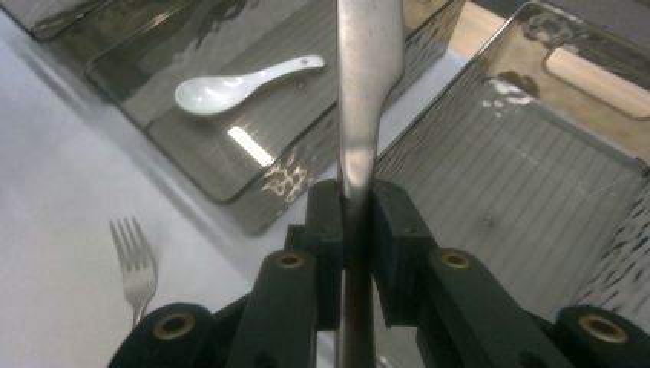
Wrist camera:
1. At what distance from the camera does the surface at (285,169) appear?
About 0.210 m
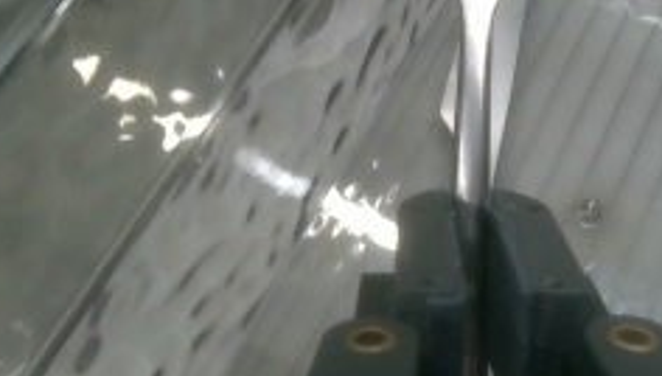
2. At what distance from the camera does the surface at (290,141) appear?
About 0.154 m
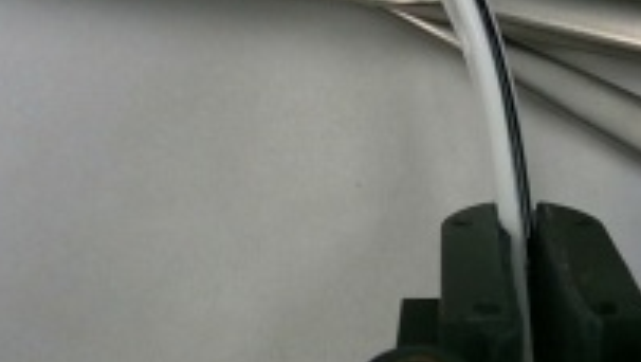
3. At what distance from the camera does the surface at (4,204) appear?
About 0.138 m
